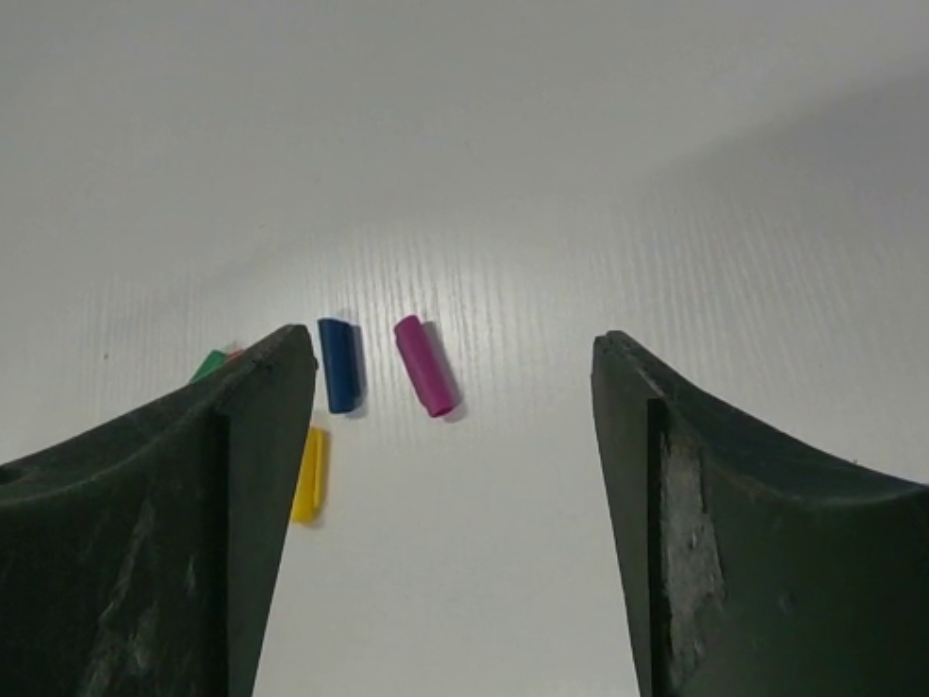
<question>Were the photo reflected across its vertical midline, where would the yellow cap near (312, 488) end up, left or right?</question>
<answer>Right.</answer>
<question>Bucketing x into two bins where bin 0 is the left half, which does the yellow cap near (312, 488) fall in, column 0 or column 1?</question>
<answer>Column 0.</answer>
